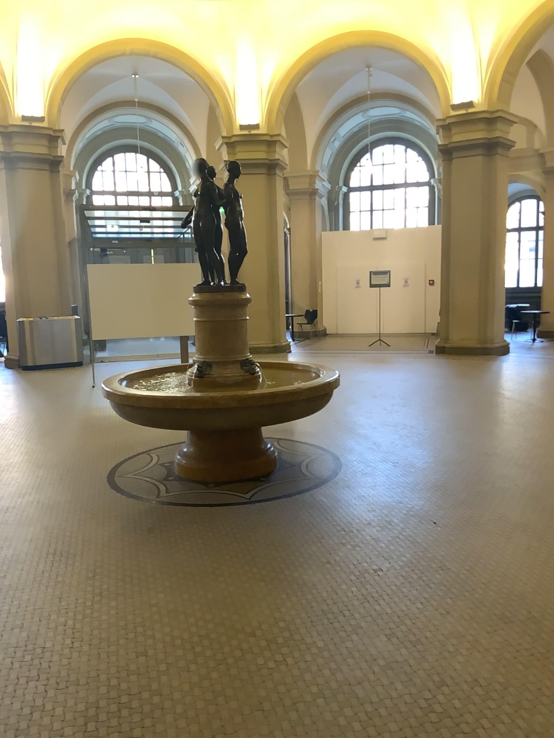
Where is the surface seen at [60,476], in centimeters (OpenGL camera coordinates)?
(-175, -93, -498)

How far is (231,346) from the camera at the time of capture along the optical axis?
16.3 feet

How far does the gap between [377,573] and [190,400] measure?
1864 mm

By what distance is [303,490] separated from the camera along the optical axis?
456 centimetres

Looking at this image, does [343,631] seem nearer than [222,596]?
Yes

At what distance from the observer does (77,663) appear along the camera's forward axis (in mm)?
2529

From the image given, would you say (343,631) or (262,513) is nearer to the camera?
(343,631)

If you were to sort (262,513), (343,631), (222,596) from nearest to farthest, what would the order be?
1. (343,631)
2. (222,596)
3. (262,513)

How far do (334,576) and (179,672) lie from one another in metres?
1.04

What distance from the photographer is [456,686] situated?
2.33 m

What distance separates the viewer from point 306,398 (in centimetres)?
464

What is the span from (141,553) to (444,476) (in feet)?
7.83

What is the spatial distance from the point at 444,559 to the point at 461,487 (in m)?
1.17

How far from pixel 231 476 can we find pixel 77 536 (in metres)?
1.34

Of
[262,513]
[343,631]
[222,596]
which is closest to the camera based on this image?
[343,631]

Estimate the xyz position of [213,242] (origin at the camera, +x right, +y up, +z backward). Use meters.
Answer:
(-0.50, 0.95, -4.91)

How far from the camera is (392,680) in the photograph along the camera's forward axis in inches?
93.2

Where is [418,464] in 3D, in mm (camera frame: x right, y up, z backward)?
(1161, -841, -4980)

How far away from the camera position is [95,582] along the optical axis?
320 centimetres

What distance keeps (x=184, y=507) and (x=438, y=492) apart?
70.8 inches

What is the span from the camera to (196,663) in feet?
8.23

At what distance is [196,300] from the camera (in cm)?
492
